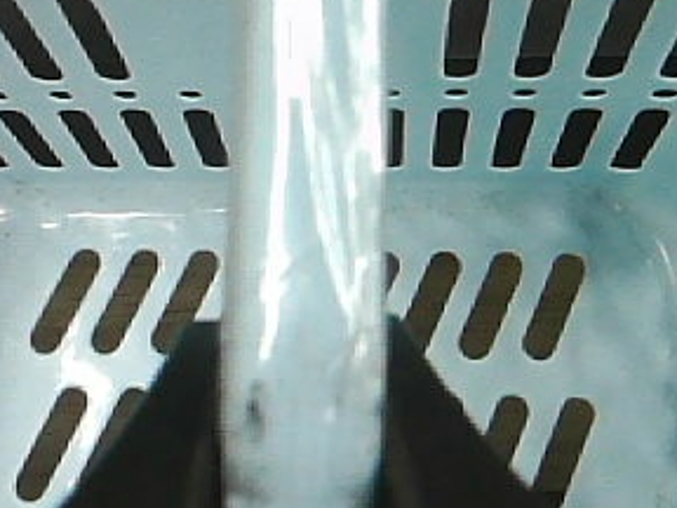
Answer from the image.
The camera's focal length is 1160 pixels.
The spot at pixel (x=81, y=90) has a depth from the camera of 0.282 m.
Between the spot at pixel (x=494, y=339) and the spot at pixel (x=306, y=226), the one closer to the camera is the spot at pixel (x=306, y=226).
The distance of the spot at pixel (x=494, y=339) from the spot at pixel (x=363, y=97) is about 0.247 m.
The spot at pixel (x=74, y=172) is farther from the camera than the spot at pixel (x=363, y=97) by 0.234 m.
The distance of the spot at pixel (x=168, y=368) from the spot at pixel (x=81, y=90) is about 0.190 m.
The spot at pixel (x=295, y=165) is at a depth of 0.093 m.
